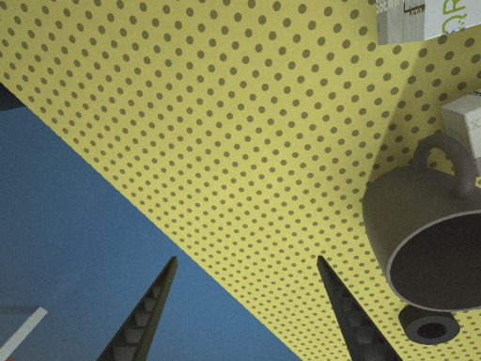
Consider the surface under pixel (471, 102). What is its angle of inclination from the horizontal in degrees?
approximately 90°
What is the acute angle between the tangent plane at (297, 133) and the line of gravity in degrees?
approximately 90°
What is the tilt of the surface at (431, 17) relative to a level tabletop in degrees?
approximately 2°
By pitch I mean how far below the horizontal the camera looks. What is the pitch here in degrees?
approximately 62°
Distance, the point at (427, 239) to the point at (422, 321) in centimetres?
approximately 12.7 centimetres
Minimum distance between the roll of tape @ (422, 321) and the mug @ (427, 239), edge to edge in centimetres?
approximately 11.3 centimetres
